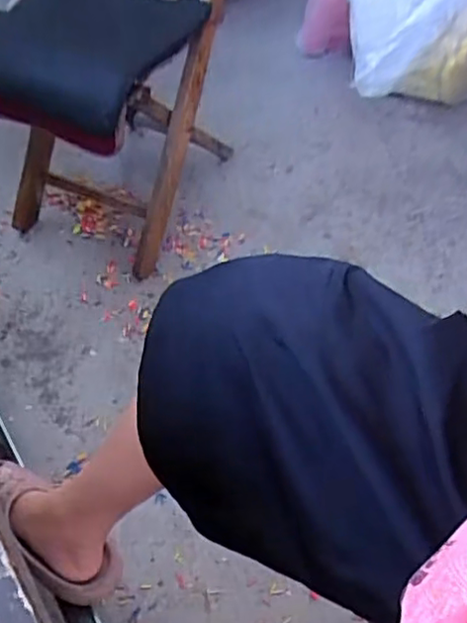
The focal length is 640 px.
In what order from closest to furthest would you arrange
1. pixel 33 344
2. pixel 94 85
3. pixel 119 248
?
pixel 94 85 < pixel 33 344 < pixel 119 248

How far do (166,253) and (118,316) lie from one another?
0.167 metres

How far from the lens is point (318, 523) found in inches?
20.73

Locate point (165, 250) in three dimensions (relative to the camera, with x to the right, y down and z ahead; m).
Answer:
(-0.130, -0.115, 1.242)

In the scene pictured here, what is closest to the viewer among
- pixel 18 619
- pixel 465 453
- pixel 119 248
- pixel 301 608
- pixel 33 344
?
pixel 18 619

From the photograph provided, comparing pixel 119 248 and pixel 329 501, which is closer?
pixel 329 501

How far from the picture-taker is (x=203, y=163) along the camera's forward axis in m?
1.316

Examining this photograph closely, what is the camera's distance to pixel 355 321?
1.594 feet

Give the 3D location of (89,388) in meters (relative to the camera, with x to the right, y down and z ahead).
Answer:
(-0.244, 0.132, 1.074)

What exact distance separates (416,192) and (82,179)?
0.679 metres

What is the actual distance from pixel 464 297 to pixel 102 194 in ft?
2.337

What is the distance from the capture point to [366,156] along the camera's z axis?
4.511 feet

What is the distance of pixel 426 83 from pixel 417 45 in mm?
92

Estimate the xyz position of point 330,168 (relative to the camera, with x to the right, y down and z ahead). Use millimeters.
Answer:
(201, -290, 1357)

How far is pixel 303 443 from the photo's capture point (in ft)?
1.698

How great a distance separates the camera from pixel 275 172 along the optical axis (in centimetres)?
136.1

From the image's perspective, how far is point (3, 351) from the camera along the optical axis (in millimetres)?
1148

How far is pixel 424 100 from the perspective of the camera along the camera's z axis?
1.440 metres

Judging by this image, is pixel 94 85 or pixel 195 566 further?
pixel 94 85

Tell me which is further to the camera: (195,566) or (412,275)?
(412,275)

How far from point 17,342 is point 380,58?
90.3cm

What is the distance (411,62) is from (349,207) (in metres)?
0.334

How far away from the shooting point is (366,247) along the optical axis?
124.1 cm
